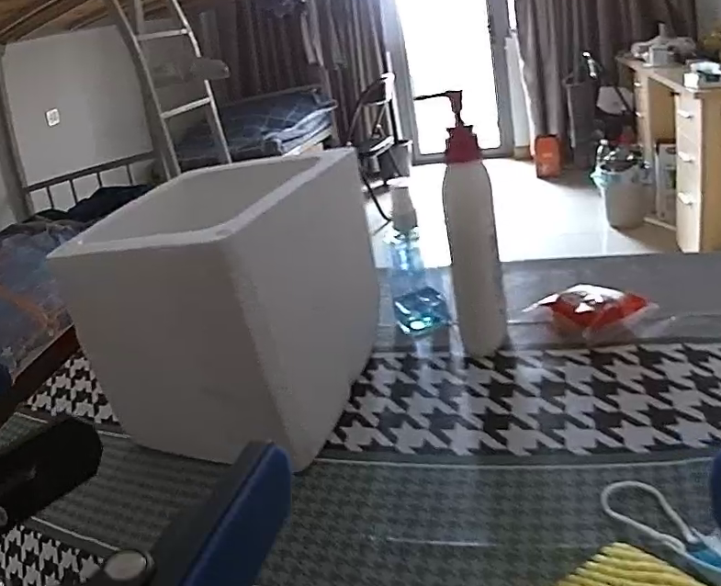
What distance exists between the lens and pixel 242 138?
319.0 cm

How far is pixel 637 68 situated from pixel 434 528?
2739 mm

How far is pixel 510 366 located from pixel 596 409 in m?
0.080

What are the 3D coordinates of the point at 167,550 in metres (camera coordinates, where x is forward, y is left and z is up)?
(0.081, 0.033, -0.041)

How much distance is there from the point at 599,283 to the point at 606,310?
10.1 cm

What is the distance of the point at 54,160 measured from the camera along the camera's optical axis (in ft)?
8.441

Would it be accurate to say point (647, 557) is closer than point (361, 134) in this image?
Yes

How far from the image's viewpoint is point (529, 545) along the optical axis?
0.255m

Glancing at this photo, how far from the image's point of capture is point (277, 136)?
3132 mm

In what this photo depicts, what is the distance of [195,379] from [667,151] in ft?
7.981

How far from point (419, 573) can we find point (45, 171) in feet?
9.502

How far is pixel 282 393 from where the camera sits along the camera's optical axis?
0.320 metres

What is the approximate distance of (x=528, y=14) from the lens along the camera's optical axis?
3.185 meters

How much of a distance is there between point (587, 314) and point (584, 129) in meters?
2.976

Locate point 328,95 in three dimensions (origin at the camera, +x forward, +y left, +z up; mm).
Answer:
(3639, 258, 1308)

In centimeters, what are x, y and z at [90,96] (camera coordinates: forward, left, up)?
(279.4, 158.4, 106.4)

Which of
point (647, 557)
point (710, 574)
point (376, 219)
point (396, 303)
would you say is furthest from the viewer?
point (376, 219)

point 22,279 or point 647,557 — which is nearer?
point 647,557

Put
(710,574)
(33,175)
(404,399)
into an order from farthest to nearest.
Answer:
(33,175)
(404,399)
(710,574)

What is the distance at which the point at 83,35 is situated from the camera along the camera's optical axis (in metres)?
2.668

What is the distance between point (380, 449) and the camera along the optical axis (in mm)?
351

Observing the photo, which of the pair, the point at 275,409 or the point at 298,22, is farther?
the point at 298,22

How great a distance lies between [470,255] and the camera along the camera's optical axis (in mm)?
383
